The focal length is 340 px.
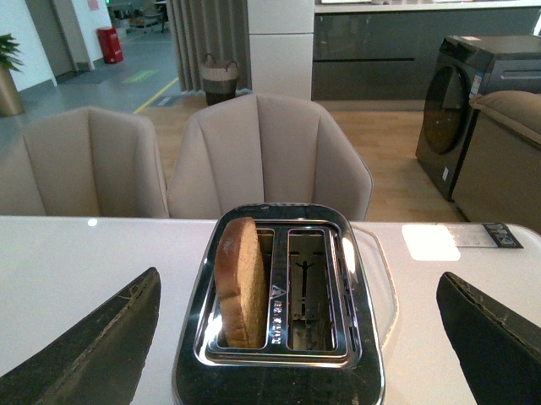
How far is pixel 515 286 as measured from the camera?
538mm

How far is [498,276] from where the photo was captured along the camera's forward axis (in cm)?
55.7

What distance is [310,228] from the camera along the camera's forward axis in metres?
0.359

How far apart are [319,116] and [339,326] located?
67.6 centimetres

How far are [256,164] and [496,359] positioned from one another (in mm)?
821

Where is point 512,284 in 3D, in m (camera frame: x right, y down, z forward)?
(0.393, 0.128, 0.542)

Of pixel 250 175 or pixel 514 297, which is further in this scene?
pixel 250 175

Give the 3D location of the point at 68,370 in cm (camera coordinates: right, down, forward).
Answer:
(-3.8, 3.1, 6.2)

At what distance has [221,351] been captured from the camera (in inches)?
9.43

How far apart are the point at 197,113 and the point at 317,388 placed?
73.7 centimetres

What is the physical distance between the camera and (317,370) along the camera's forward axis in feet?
0.728

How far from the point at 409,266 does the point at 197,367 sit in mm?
454

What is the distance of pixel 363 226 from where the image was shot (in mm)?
673

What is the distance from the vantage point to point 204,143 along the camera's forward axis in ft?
2.680

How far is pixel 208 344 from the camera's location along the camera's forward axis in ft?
0.806

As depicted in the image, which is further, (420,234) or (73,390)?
(420,234)

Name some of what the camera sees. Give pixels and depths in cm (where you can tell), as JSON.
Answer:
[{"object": "bread", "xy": [238, 283], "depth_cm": 25.2}, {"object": "dark washing machine", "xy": [445, 105]}, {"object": "toaster", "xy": [280, 380], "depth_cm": 21.8}]

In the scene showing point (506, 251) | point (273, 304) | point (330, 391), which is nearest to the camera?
point (330, 391)
